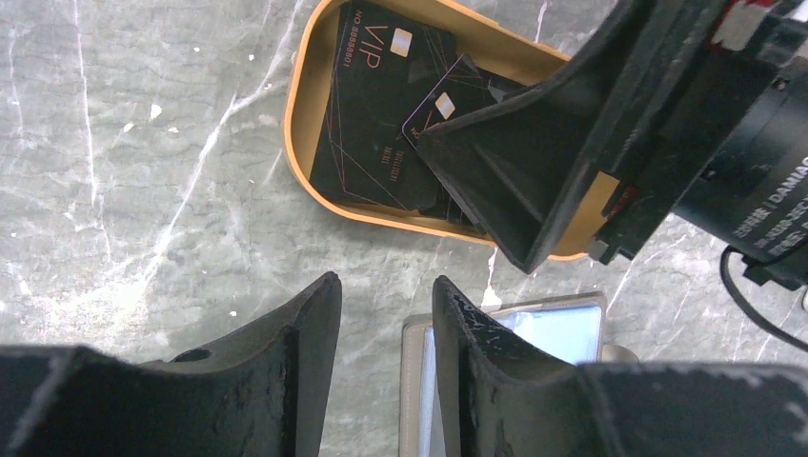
Query: Would the gripper have to move left or right to meet the orange tray seen at (520,59)?
Result: right
Query: Robot, how far forward along the approach axis is the orange tray seen at (520,59) from your fingertips (cm)?
Result: 12.0
